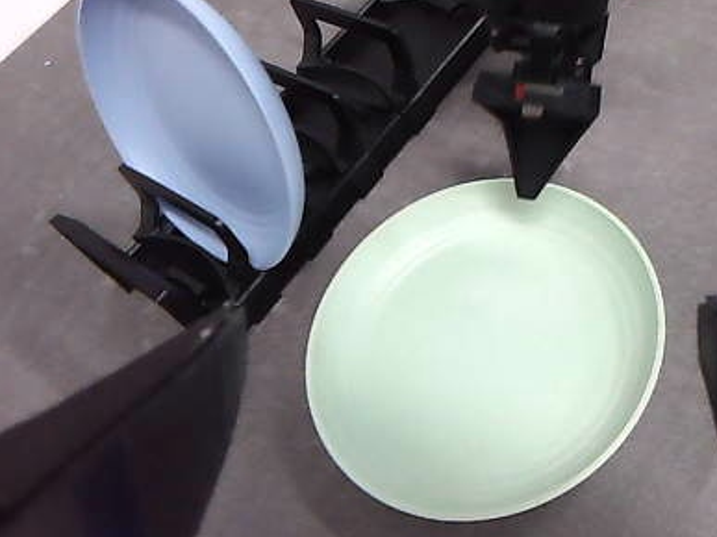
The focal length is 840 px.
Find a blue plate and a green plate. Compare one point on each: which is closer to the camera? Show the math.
Blue plate: at (184, 110), depth ≈ 54.6 cm
Green plate: at (488, 352), depth ≈ 47.3 cm
Depths: 47.3 < 54.6
Closer to the camera: green plate
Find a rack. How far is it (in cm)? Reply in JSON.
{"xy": [369, 74], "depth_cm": 62.4}
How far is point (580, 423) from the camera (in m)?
0.430
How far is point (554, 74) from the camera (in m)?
0.433
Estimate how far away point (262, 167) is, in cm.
51.3
